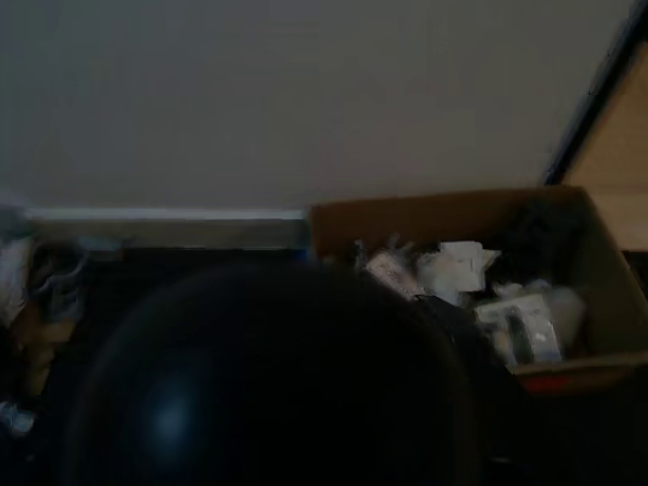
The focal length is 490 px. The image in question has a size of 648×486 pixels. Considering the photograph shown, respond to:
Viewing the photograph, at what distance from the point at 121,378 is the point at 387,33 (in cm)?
50.3

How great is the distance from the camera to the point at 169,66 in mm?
536

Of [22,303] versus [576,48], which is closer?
[576,48]

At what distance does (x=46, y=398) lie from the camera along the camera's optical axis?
2.168ft

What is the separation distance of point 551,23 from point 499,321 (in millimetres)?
357

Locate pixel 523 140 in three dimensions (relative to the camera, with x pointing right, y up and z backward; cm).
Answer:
(25.4, 13.1, -62.2)

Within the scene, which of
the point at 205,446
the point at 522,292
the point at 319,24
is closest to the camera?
the point at 205,446

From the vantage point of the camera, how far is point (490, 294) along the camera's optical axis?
676 millimetres

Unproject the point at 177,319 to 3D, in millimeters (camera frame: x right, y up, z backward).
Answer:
(-22, -12, -75)

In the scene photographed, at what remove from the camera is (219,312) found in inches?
2.93

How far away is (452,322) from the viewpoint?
9.5 centimetres

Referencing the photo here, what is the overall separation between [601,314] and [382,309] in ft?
2.247

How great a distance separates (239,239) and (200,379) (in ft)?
2.375

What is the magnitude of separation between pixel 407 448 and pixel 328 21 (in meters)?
0.491

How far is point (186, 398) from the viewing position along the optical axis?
0.067 meters

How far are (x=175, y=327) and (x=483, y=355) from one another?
0.177 ft

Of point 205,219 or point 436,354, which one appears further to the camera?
point 205,219

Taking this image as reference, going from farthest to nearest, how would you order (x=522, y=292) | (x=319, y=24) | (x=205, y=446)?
(x=522, y=292)
(x=319, y=24)
(x=205, y=446)

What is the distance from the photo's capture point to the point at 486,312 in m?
0.644

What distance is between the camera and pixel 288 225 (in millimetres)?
747

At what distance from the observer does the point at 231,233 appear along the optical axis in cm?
76.8

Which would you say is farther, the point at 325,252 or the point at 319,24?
the point at 325,252

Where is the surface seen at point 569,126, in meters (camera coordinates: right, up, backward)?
(0.304, 0.144, -0.604)
